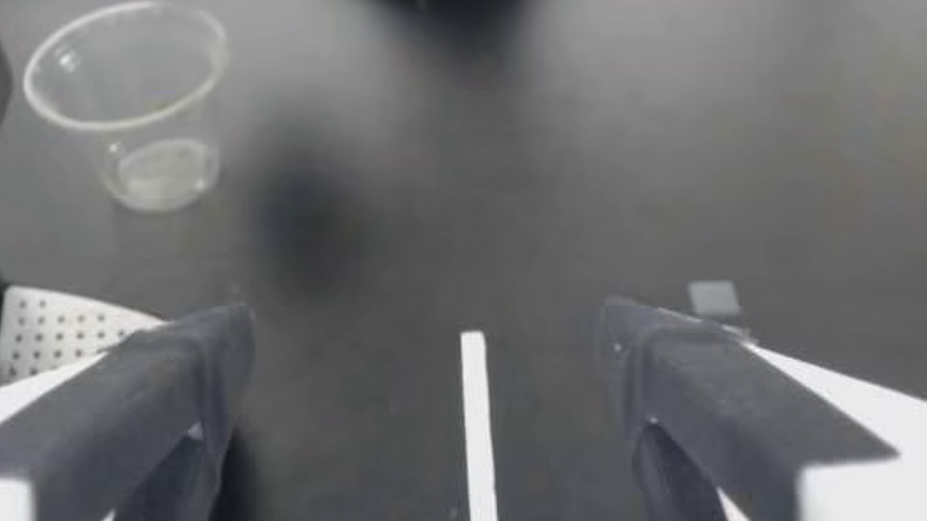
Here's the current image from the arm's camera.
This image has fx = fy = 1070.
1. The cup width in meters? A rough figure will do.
0.08
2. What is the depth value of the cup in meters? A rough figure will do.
0.52
